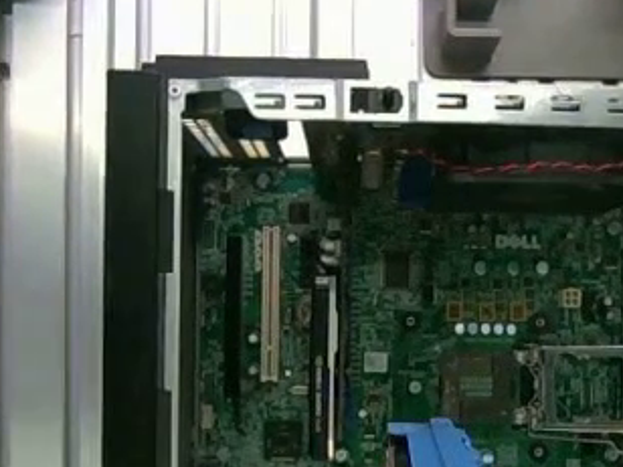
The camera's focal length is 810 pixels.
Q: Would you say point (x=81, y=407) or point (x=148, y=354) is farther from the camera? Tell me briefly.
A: Looks like point (x=81, y=407).
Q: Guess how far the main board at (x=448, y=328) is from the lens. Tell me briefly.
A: 45.1 cm, roughly.
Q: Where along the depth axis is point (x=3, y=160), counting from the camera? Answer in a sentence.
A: It's roughly 49.6 cm from the lens.
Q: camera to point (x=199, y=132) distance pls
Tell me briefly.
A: Around 39.8 cm.
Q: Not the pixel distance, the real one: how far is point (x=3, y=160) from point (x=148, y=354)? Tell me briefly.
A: About 24.3 cm apart.
